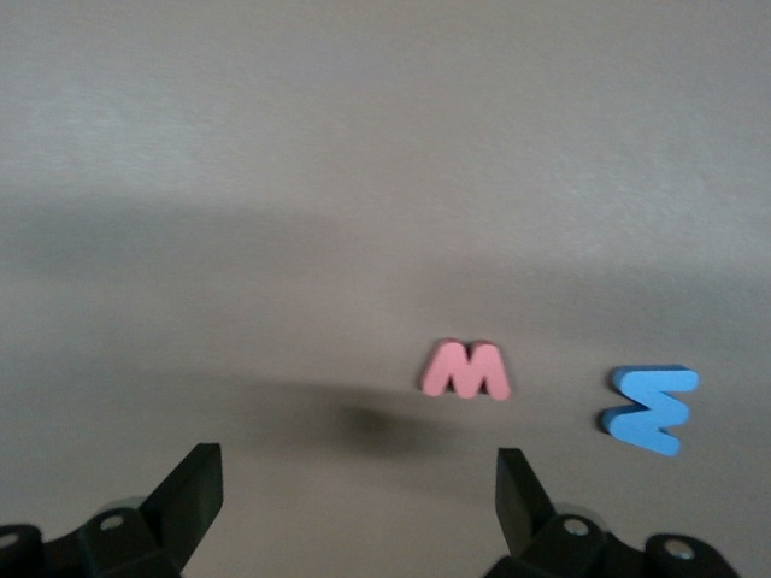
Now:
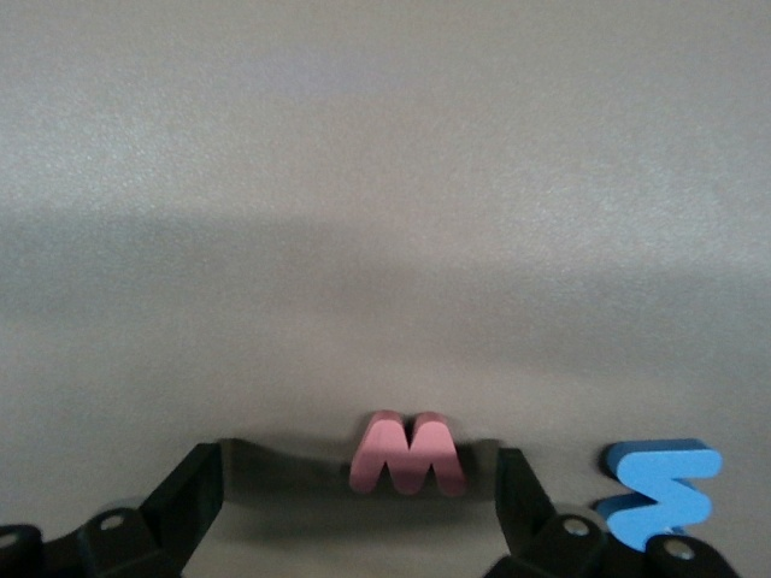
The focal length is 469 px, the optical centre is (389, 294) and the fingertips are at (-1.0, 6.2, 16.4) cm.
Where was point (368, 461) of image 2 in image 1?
[438, 372]
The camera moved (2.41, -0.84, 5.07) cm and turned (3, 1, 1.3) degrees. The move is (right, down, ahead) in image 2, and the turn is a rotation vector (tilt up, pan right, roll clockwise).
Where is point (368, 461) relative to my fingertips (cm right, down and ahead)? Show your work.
In image 1: (438, 372)
Lens distortion: small
Corrected for the turn = (438, 372) rotated by (-3, -1, -1.3) degrees = (432, 396)
Parallax in y = 396 − 461 = -65 px
Pixels from centre = 396 − 294 = 102 px
Depth = (focal length × move down − pixels from centre × move ahead) / parallax = (469 × (-0.84) − 102 × 5.07) / (-65) = (-393.96 − 517.14) / (-65) = -911.1 / (-65) = 14.0 cm
Right of the camera = (x − centre x) × depth / focal length = (368 − 389) × 14.0 / 469 = -0.6 cm
Down from the camera = (y − centre y) × depth / focal length = (461 − 294) × 14.0 / 469 = 5.0 cm
From the fingertips = (right, down, depth) − fingertips = (-0.6, 5.0, 14.0) − (-1.0, 6.2, 16.4) = (0.4, -1.2, -2.4) cm
Between the fingers? maybe
